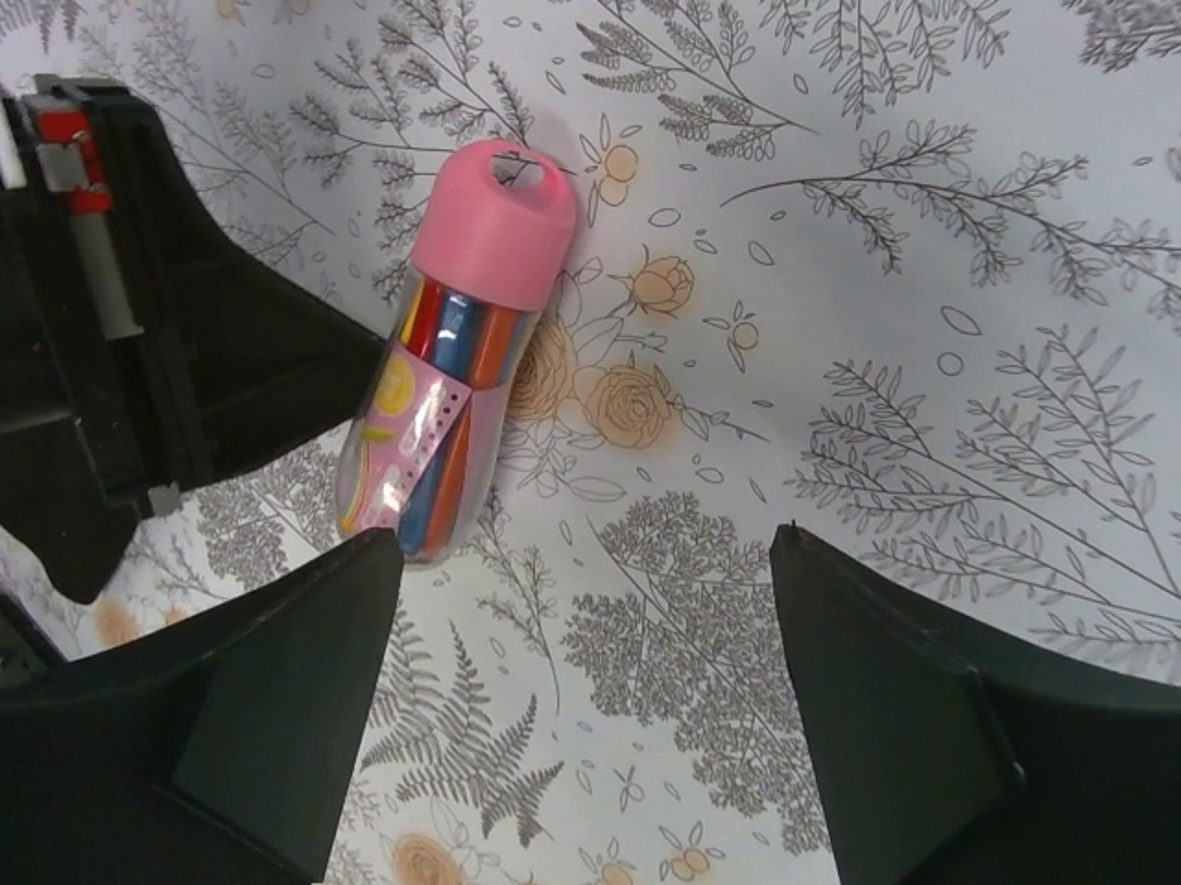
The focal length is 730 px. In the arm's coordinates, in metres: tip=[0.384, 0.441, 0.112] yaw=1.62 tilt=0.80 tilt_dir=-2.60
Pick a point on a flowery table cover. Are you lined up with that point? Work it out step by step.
Flowery table cover: pixel (868, 303)
Where the gripper would land if lowered vertically: (709, 467)
Gap right in the image ~ 0.044 m
Gap up in the image ~ 0.050 m
Image right, in the arm's axes = (cos(yaw), sin(yaw)) = (cos(1.62), sin(1.62)) = (-0.049, 0.999)
Image up, in the arm's axes = (-sin(yaw), cos(yaw)) = (-0.999, -0.049)
Move = gap right * image right + gap up * image up = 0.044 * (-0.049, 0.999) + 0.050 * (-0.999, -0.049) = (-0.052, 0.042) m
Goal = tip + move = (0.384, 0.441) + (-0.052, 0.042) = (0.332, 0.483) m
Distance to move = sqrt((-0.052)**2 + 0.042**2) = 0.067 m
Lined up (within 0.02 m)? 0.067 >= 0.02, so no
